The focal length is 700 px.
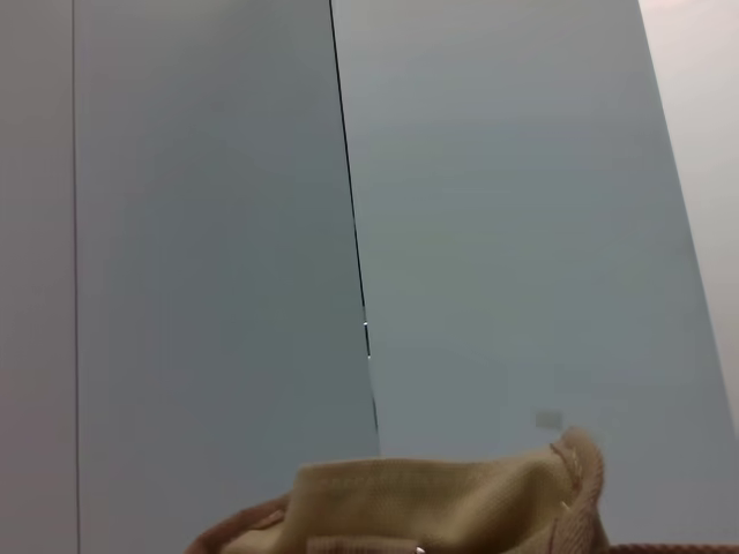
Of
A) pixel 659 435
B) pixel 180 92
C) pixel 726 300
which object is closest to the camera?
pixel 180 92

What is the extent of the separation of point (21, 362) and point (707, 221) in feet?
2.860

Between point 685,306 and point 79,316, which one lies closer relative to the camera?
point 79,316

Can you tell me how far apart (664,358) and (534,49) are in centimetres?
39.2

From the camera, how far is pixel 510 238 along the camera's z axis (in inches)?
32.51

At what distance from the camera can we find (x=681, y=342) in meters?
0.796

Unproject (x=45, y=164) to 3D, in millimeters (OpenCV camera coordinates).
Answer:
(-232, -85, 521)

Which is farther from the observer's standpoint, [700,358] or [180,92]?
[700,358]

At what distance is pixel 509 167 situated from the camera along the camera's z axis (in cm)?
83.6

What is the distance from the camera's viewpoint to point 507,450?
79.6 centimetres

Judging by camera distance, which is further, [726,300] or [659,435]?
[726,300]

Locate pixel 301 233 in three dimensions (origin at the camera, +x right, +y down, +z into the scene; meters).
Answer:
(-0.064, -0.050, 0.750)

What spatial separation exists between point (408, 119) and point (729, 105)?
473 millimetres

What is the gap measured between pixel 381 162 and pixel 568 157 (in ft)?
0.722

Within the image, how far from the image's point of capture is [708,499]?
0.770 m

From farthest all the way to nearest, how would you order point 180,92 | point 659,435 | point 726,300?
point 726,300, point 659,435, point 180,92

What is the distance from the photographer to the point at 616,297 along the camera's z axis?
807 mm

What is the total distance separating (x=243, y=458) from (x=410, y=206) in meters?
0.369

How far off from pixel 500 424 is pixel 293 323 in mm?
270

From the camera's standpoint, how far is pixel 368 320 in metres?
0.830

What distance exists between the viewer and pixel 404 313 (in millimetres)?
828

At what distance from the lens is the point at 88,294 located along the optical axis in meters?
0.526

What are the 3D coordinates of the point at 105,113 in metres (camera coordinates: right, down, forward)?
(-0.207, -0.135, 0.574)
